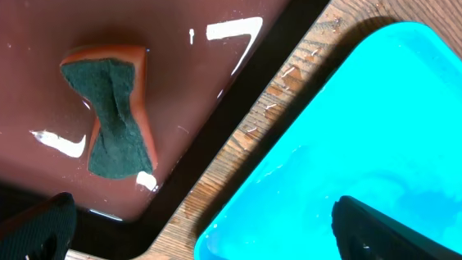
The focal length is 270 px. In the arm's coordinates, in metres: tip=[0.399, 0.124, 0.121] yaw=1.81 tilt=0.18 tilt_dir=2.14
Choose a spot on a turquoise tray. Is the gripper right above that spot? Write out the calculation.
Turquoise tray: pixel (351, 145)
Spot straight below the gripper: (177, 96)
Error right in the picture ≈ 0.166 m
Error up in the picture ≈ -0.058 m
Picture right, in the arm's axes = (cos(yaw), sin(yaw)) = (cos(1.81), sin(1.81)) = (-0.237, 0.972)
Picture up, in the arm's axes = (-sin(yaw), cos(yaw)) = (-0.972, -0.237)
Move = error right · picture right + error up · picture up = 0.166 · (-0.237, 0.972) + (-0.058) · (-0.972, -0.237) = (0.017, 0.175) m
Goal = tip + move = (0.399, 0.124) + (0.017, 0.175) = (0.416, 0.299) m
Length of the move = √(0.017² + 0.175²) = 0.176 m
Lined up (within 0.02 m)? 0.176 ≥ 0.02, so no
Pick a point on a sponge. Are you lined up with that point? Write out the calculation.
Sponge: pixel (115, 120)
Spot straight below the gripper: (177, 96)
Error right in the picture ≈ -0.044 m
Error up in the picture ≈ -0.006 m
Picture right, in the arm's axes = (cos(yaw), sin(yaw)) = (cos(1.81), sin(1.81)) = (-0.237, 0.972)
Picture up, in the arm's axes = (-sin(yaw), cos(yaw)) = (-0.972, -0.237)
Move = error right · picture right + error up · picture up = -0.044 · (-0.237, 0.972) + (-0.006) · (-0.972, -0.237) = (0.016, -0.041) m
Goal = tip + move = (0.399, 0.124) + (0.016, -0.041) = (0.415, 0.083) m
Length of the move = √(0.016² + (-0.041)²) = 0.044 m
Lined up (within 0.02 m)? 0.044 ≥ 0.02, so no
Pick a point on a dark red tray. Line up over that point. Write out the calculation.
Dark red tray: pixel (16, 30)
Spot straight below the gripper: (177, 96)
Error right in the picture ≈ -0.102 m
Error up in the picture ≈ 0.050 m
Picture right, in the arm's axes = (cos(yaw), sin(yaw)) = (cos(1.81), sin(1.81)) = (-0.237, 0.972)
Picture up, in the arm's axes = (-sin(yaw), cos(yaw)) = (-0.972, -0.237)
Move = error right · picture right + error up · picture up = -0.102 · (-0.237, 0.972) + 0.050 · (-0.972, -0.237) = (-0.024, -0.111) m
Goal = tip + move = (0.399, 0.124) + (-0.024, -0.111) = (0.375, 0.013) m
Length of the move = √((-0.024)² + (-0.111)²) = 0.114 m
Lined up before moving (within 0.02 m)? 0.114 ≥ 0.02, so no
